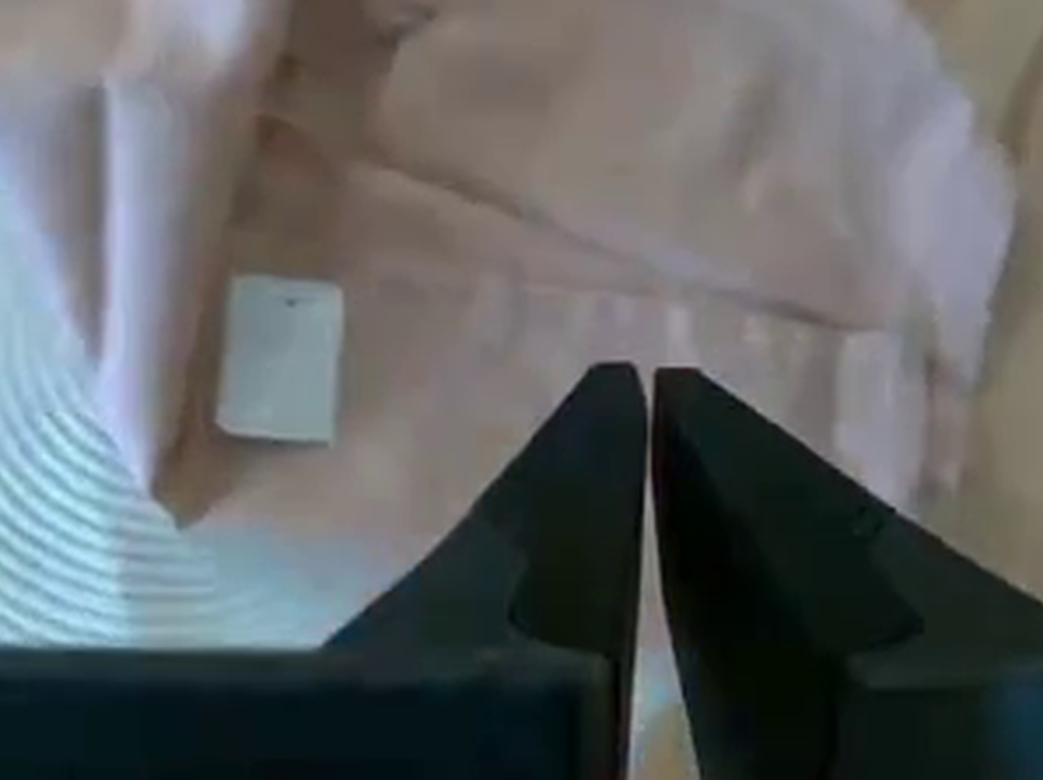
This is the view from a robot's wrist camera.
Could you tell me how long the small white tag near [288, 313] is in the real world? Report lengths in mm. Return JSON. Answer: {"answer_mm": 50}
I'd like to know the width of the small white tag near [288, 313]. Report lengths in mm. Return JSON. Answer: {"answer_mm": 35}
